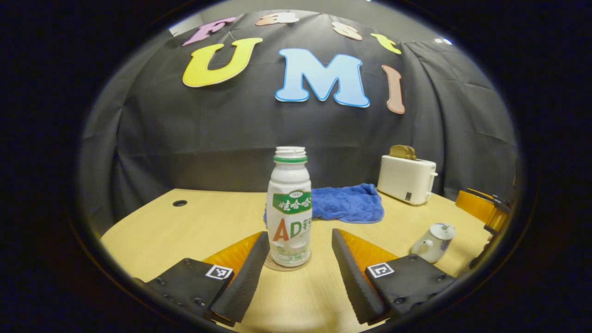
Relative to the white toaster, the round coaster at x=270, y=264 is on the left in the image.
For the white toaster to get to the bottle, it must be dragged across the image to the left.
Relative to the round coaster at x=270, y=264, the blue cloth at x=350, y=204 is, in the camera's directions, 20 cm right, 7 cm up and 20 cm forward.
